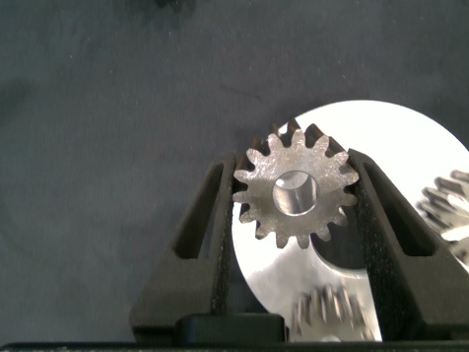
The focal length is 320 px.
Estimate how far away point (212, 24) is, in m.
0.180
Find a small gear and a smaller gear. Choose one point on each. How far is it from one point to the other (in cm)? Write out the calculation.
Small gear: at (299, 207), depth ~ 10.9 cm
Smaller gear: at (327, 321), depth ~ 16.9 cm
Gap in the image plane ~ 7.1 cm
Depth gap = 16.9 - 10.9 = 6.0 cm
Total distance = sqrt(gap in the image plane**2 + depth gap**2) = sqrt(7.1**2 + 6.0**2) = 9.3 cm
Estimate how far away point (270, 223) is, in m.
0.106
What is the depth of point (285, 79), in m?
0.177
